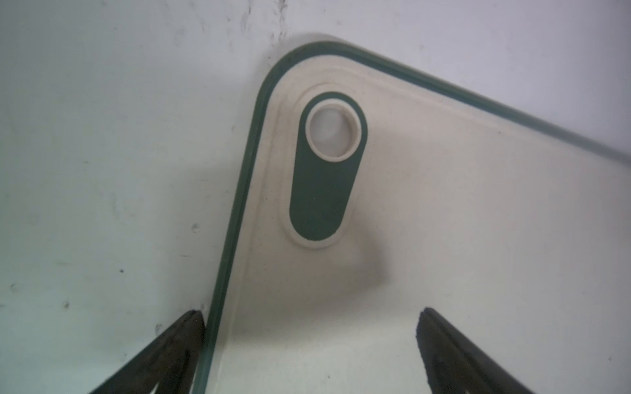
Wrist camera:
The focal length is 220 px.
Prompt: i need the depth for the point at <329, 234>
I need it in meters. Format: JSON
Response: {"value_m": 0.113}

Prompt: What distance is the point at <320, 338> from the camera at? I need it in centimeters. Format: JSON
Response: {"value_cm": 11.4}

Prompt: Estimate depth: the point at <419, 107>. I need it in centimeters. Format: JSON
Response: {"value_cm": 12.1}

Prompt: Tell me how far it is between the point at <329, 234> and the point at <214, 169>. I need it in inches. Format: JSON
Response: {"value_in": 2.5}

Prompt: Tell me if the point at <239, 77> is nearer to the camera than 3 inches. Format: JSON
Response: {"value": false}

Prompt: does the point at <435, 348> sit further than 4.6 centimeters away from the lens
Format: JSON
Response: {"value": true}

